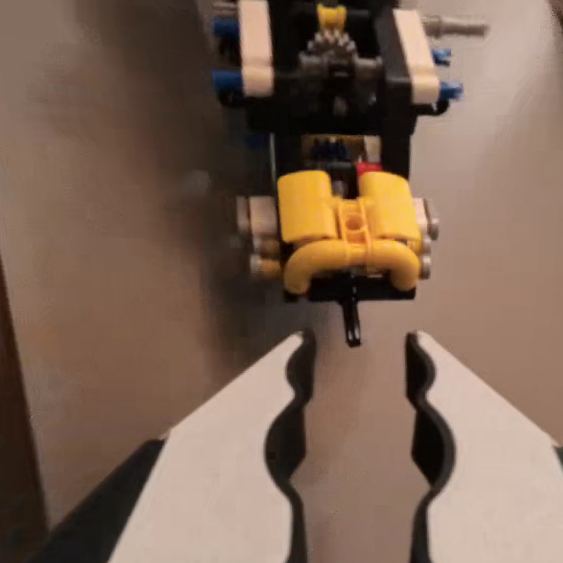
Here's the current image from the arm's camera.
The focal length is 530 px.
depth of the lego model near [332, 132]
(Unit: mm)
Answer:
176 millimeters
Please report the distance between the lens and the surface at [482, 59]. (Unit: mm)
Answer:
289 millimeters
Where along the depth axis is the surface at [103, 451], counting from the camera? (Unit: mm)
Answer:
165 millimeters
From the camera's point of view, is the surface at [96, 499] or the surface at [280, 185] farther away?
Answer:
The surface at [280, 185]
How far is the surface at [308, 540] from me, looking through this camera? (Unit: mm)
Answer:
169 millimeters
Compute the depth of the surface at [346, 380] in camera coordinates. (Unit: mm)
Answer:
197 millimeters
